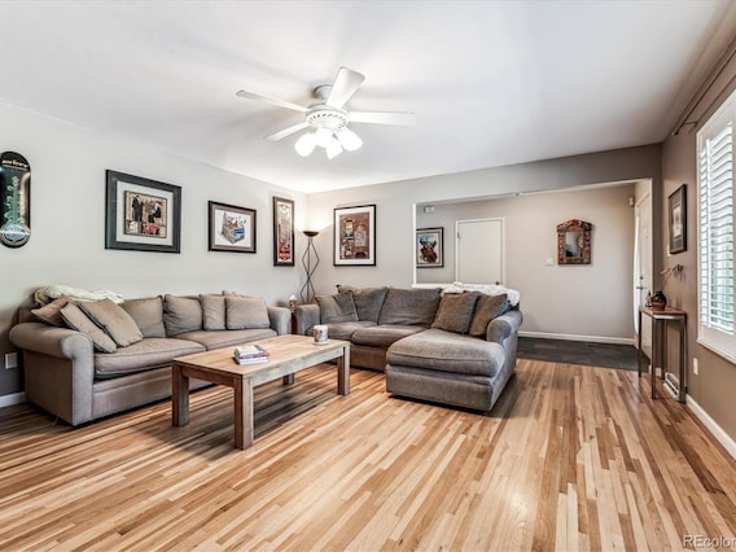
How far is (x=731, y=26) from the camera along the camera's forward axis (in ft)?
6.75

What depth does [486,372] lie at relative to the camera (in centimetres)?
280

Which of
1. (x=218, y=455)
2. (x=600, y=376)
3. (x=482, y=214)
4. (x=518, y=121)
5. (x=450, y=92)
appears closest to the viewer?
(x=218, y=455)

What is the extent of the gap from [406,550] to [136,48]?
2.93 metres

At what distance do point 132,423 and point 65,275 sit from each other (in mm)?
1577

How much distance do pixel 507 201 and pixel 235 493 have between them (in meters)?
5.86

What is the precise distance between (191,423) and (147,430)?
27 centimetres

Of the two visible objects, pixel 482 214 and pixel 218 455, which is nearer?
pixel 218 455

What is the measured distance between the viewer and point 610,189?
18.2ft

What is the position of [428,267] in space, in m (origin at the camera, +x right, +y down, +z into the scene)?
(1.12, -0.16, 7.01)

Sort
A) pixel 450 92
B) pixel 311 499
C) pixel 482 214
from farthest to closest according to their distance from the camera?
1. pixel 482 214
2. pixel 450 92
3. pixel 311 499

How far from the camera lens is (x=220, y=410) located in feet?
9.21

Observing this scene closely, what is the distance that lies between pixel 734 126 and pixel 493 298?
201cm

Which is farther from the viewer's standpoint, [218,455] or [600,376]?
[600,376]

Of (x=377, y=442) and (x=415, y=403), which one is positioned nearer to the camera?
(x=377, y=442)

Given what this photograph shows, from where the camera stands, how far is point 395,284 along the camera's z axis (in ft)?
17.2

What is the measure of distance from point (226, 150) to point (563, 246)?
502cm

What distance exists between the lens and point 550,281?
19.6 ft

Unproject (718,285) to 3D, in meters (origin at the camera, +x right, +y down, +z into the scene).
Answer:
(2.20, 0.06, 2.42)

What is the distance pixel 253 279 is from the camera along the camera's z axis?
16.6ft

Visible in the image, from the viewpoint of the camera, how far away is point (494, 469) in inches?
80.0

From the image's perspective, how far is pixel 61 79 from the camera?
2446mm

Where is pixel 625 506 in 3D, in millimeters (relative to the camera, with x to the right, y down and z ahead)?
(1167, 1047, 1728)
